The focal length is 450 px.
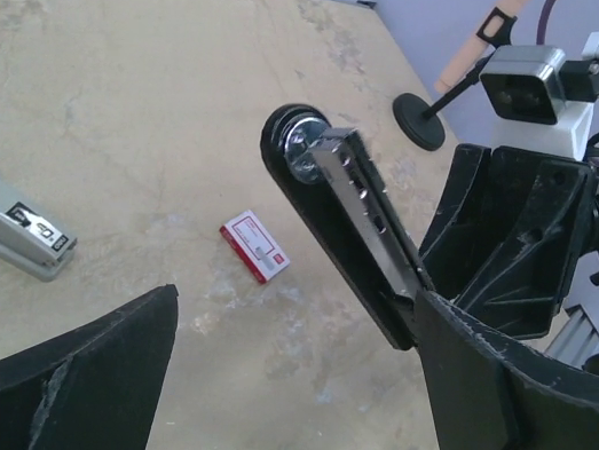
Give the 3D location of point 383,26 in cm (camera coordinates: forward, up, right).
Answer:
(89.1, 40.0, 16.9)

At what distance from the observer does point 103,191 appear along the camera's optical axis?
389 millimetres

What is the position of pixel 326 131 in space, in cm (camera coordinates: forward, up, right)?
(18.2, 3.8, 1.1)

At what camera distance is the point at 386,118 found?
0.72 metres

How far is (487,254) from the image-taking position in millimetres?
274

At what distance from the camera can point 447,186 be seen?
278 mm

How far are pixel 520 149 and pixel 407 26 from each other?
74.0 centimetres

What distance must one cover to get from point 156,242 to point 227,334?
0.10 meters

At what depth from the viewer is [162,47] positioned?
1.678ft

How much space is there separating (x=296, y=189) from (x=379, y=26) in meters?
0.81

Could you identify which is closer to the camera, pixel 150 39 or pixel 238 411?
pixel 238 411

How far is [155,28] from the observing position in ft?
1.70

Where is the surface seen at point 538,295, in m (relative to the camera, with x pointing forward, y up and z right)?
(0.244, -0.040, 0.135)

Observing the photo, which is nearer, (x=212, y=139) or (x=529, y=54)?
(x=529, y=54)

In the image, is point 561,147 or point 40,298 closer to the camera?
point 561,147

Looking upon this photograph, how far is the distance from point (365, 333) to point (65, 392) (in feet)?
1.39

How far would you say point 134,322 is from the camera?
11.3 centimetres

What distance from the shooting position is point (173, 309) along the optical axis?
0.15m

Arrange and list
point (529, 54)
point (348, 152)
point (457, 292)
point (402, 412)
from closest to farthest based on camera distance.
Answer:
point (348, 152) < point (529, 54) < point (457, 292) < point (402, 412)

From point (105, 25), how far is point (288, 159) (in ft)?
1.33

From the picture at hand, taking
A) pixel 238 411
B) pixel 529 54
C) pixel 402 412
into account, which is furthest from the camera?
pixel 402 412

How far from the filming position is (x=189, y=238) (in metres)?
0.41

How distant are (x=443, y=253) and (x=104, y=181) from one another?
0.29 meters
